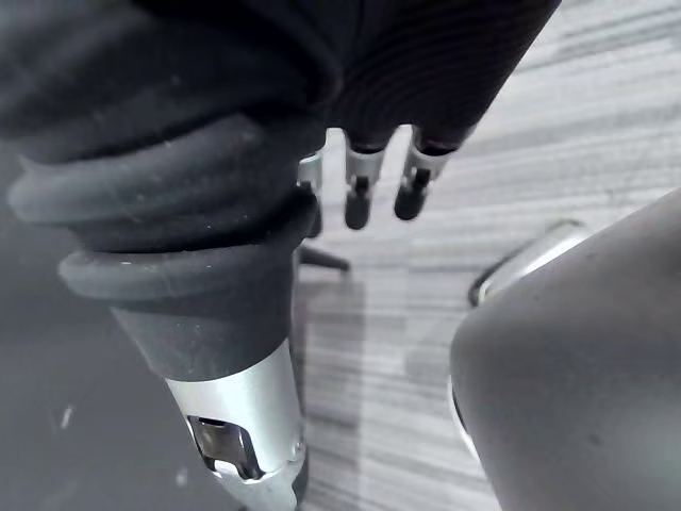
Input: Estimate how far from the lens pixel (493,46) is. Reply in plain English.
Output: The depth is 6.2 cm.
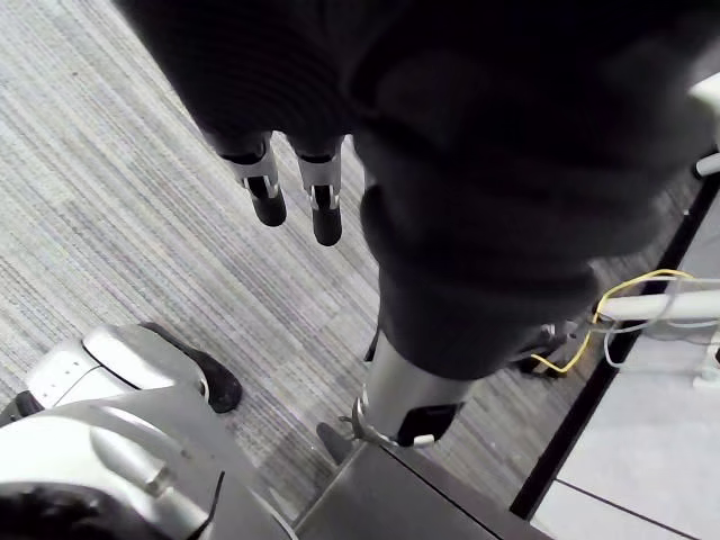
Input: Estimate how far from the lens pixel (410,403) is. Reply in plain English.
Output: The depth is 10.6 cm.
